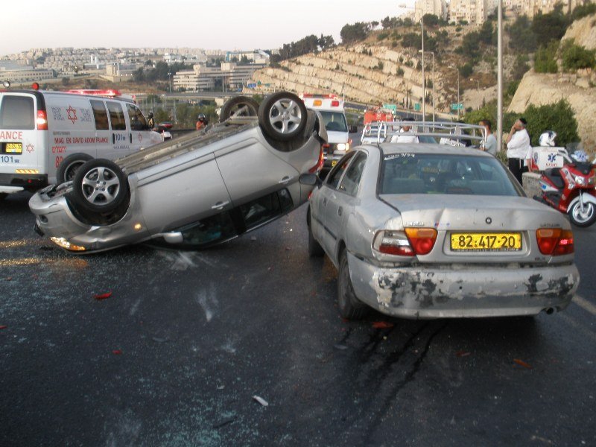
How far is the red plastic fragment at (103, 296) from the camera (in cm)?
648.0
